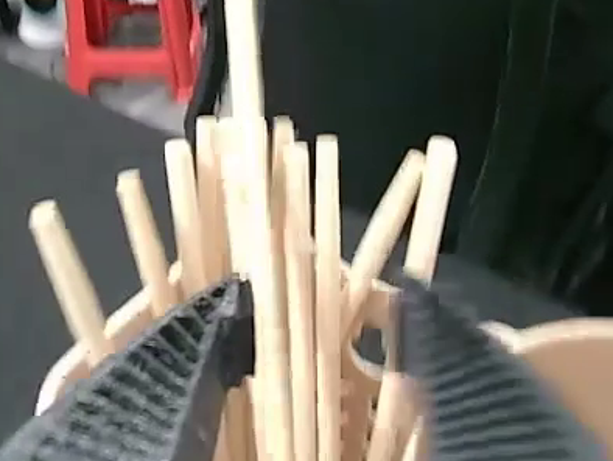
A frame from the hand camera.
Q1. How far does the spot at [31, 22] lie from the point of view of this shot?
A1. roughly 165 cm

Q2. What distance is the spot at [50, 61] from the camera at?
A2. roughly 164 cm

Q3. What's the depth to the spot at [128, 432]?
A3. roughly 9 cm

